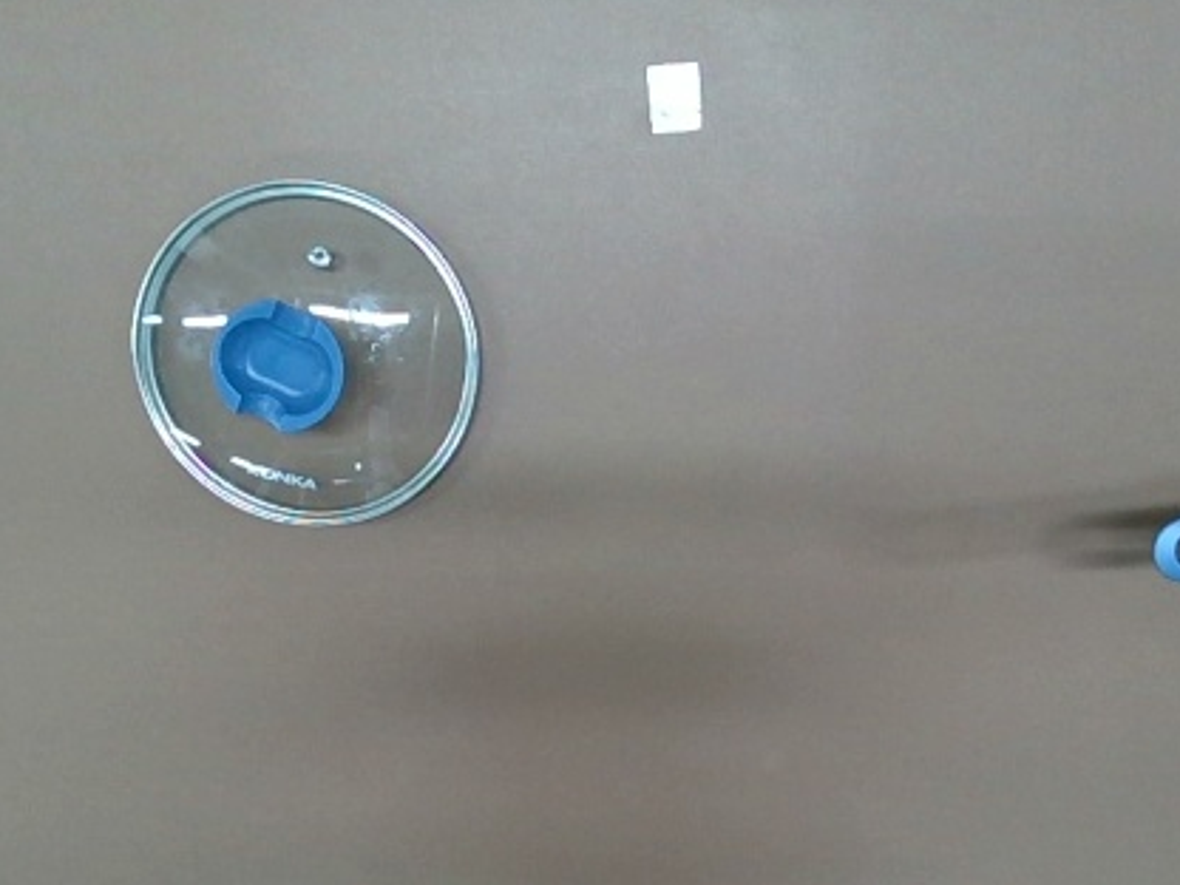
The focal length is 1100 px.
Is the blue knob @ x=276, y=361 too big across to fit between gripper fingers set to 36 mm? Reply YES or NO.
=> YES
I'm trying to figure out the layout here. Is the blue knob @ x=276, y=361 on the left or the right of the small white tag @ x=673, y=83 in the photo?
=> left
Given the blue knob @ x=276, y=361, is the small white tag @ x=673, y=83 down or up from it in the picture?
=> up
